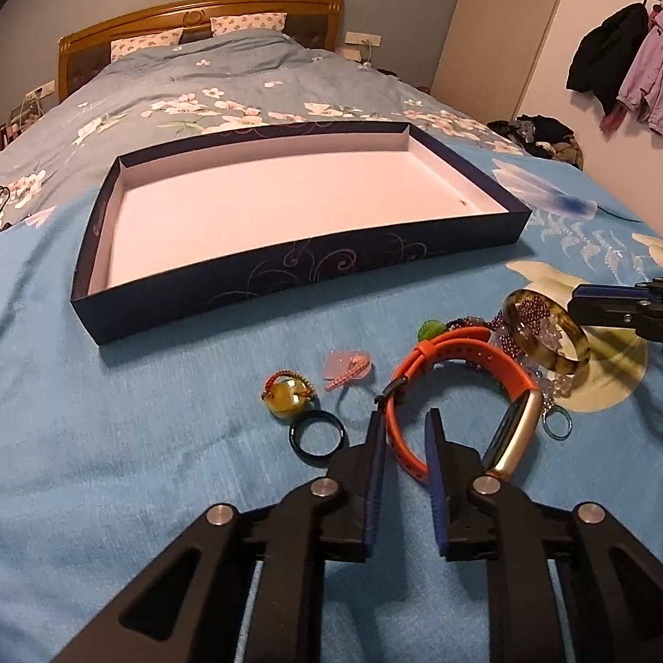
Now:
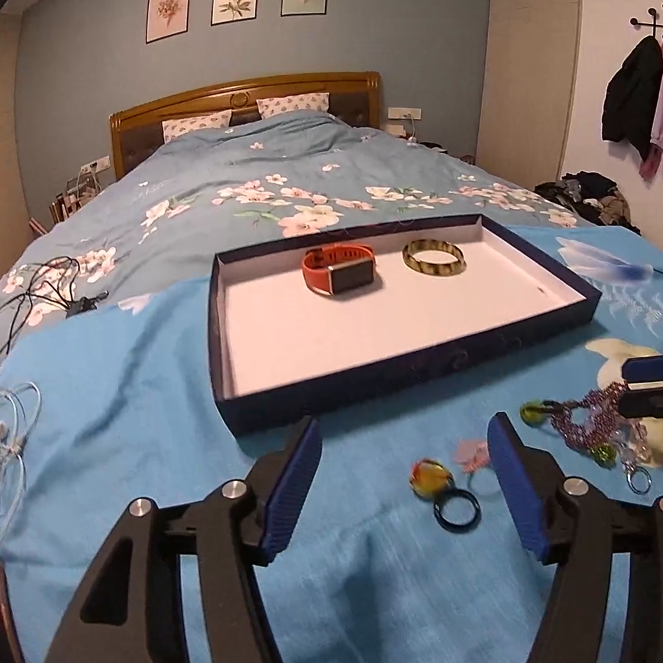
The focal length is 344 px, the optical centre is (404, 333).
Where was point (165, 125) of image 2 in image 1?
[113, 44]
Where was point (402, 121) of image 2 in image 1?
[359, 46]
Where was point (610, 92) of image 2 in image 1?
[583, 45]
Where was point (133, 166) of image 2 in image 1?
[76, 88]
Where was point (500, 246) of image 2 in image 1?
[426, 157]
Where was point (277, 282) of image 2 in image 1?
[178, 184]
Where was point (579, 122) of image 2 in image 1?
[545, 69]
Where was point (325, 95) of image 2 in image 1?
[282, 15]
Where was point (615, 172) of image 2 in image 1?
[574, 121]
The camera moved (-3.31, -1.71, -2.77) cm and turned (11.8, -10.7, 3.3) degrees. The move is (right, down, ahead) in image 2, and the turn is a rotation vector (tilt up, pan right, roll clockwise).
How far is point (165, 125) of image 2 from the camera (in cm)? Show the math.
In image 1: (113, 44)
Lens distortion: too large to triangulate
Estimated depth ≈ 137.1 cm
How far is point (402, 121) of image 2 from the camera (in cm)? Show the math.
In image 1: (359, 46)
Lens distortion: too large to triangulate
Estimated depth ≈ 212.1 cm
